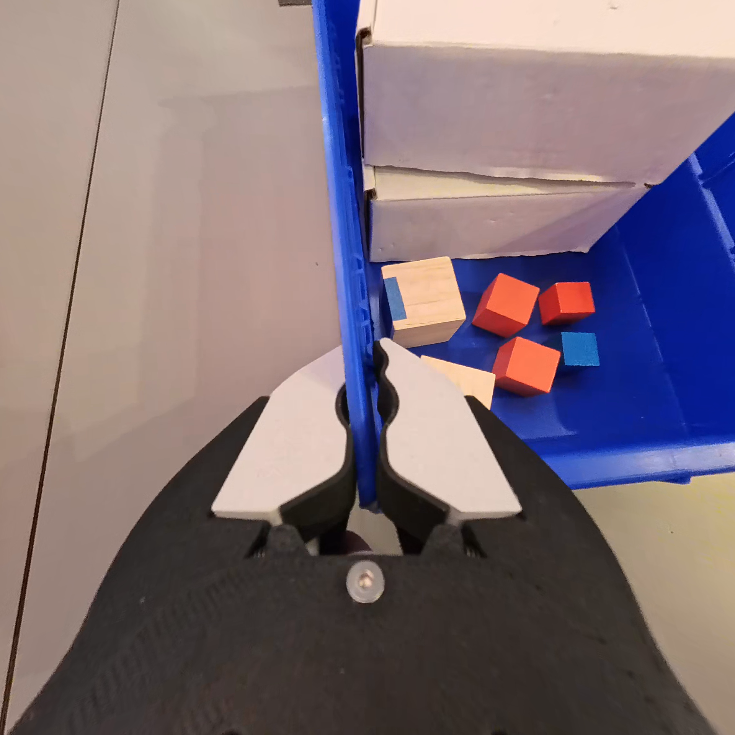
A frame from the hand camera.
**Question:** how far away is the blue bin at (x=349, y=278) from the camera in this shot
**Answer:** approximately 11.2 cm

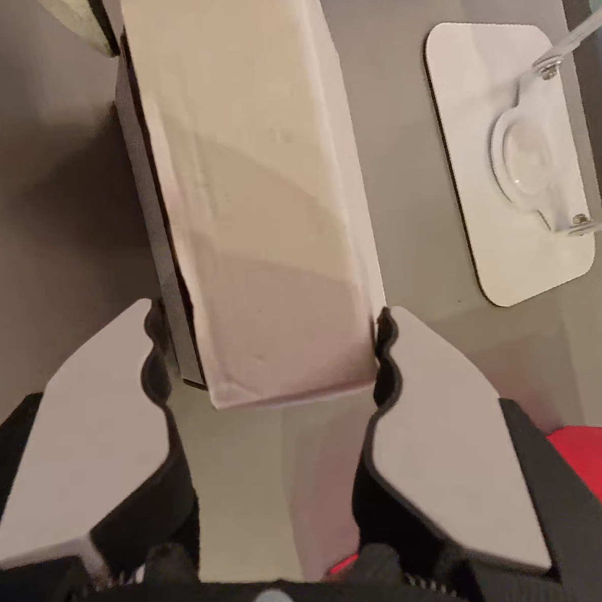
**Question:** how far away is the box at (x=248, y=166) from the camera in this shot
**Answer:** approximately 12.1 cm

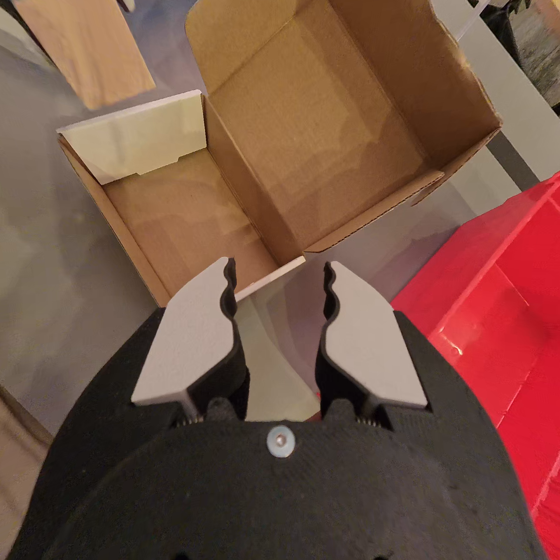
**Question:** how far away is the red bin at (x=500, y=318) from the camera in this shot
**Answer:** approximately 28.8 cm

